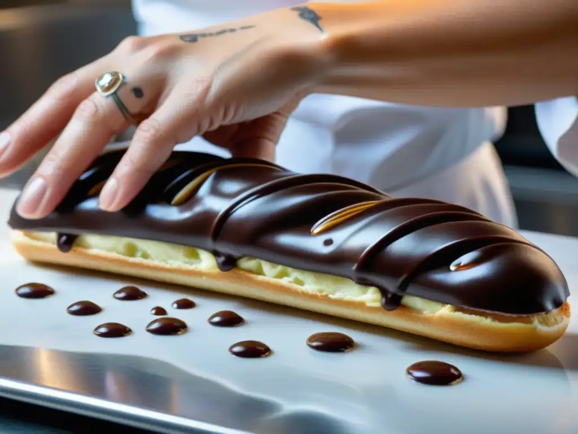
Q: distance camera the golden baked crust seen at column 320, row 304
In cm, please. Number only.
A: 46.2
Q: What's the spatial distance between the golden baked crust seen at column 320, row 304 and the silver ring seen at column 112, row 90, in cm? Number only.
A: 14.4
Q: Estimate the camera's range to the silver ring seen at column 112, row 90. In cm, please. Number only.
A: 51.4
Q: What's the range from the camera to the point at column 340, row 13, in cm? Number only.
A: 55.0
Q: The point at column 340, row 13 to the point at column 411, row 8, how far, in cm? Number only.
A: 3.5
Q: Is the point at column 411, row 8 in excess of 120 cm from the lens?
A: no
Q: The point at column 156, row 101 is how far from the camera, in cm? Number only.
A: 51.7
